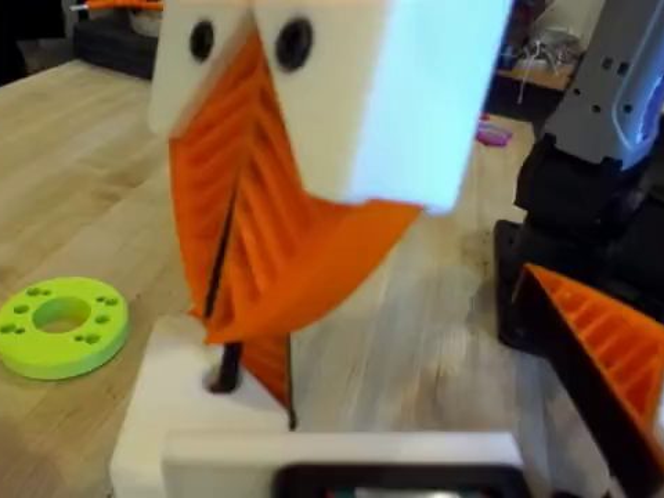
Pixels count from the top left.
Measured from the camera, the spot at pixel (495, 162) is 74.5 cm away.
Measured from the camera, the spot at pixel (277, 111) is 12.2 cm away.
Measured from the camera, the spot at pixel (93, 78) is 76.8 cm away.
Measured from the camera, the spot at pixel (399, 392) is 36.6 cm away.
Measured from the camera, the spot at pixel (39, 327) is 34.5 cm away.
